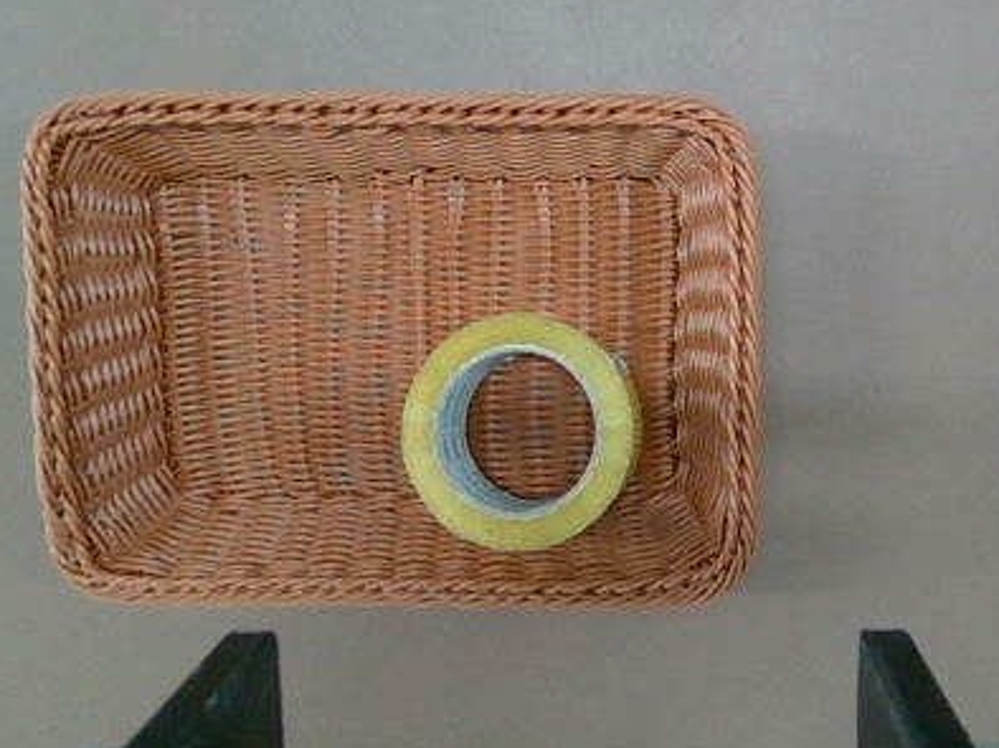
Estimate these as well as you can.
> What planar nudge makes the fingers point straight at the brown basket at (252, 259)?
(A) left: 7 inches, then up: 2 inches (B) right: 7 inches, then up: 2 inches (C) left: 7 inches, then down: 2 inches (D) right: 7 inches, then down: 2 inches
A
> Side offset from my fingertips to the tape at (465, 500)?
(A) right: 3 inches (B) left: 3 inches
B
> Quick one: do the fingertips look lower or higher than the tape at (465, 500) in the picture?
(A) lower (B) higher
A
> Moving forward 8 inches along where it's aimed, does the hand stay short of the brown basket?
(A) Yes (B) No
A
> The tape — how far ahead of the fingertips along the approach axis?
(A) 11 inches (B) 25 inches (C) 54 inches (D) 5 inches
A
